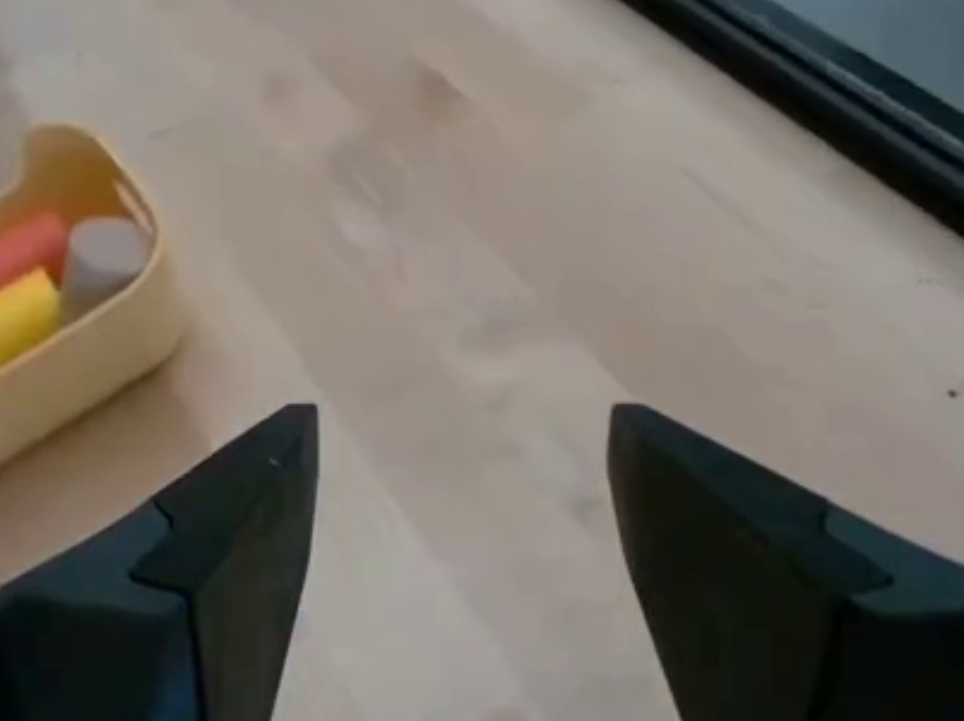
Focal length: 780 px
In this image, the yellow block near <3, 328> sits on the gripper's left.
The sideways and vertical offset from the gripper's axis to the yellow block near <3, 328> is 156 mm to the left and 58 mm down.
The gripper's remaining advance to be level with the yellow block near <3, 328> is 172 mm.
